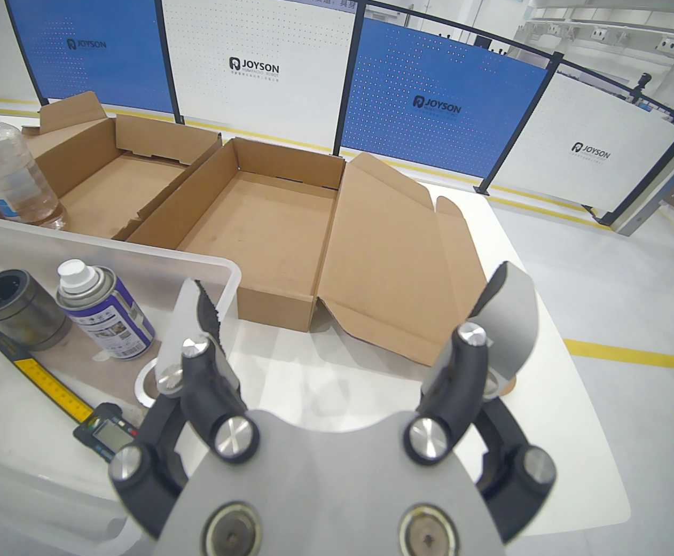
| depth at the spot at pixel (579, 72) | 1.72 metres |
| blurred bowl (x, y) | Not found |
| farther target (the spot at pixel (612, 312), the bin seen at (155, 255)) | The spot at pixel (612, 312) |
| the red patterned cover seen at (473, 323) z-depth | Not in view |
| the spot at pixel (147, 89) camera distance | 2.05 metres |
